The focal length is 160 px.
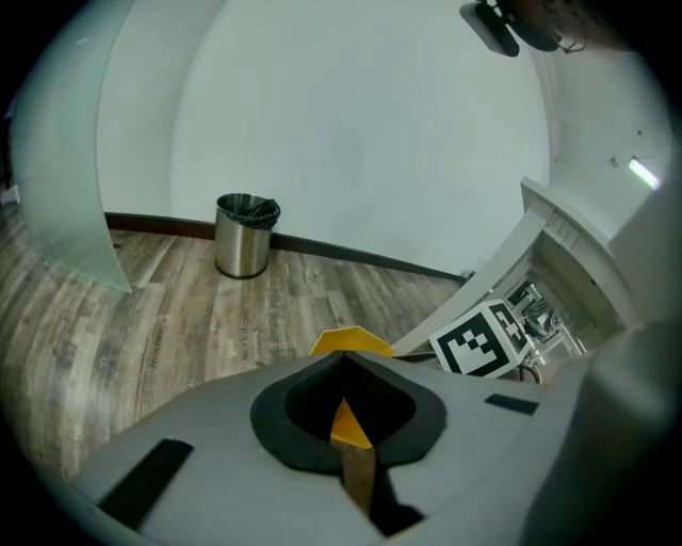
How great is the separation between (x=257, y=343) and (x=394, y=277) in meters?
1.100

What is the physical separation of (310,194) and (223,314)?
660 millimetres

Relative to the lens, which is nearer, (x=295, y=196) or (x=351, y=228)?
(x=295, y=196)

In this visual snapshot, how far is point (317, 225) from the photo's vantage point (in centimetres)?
89.1

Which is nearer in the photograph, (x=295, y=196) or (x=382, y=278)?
(x=295, y=196)

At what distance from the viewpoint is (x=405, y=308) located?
1025mm

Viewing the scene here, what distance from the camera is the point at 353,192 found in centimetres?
82.2

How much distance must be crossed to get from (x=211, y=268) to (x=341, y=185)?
73.8cm

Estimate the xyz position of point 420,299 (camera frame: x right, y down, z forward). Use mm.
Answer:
(638, 227, 1223)

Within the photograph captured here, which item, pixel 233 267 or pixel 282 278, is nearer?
pixel 233 267

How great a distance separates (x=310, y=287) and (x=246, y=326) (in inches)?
14.02

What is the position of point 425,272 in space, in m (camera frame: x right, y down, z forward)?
(0.902, 0.014, 1.617)

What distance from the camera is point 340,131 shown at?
0.592 meters

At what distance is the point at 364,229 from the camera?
1.019m

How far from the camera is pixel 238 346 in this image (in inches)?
17.33

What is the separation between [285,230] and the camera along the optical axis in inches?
33.31

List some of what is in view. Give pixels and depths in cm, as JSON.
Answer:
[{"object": "steel bin", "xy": [245, 234], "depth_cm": 51.8}]

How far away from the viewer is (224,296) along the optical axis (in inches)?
21.10
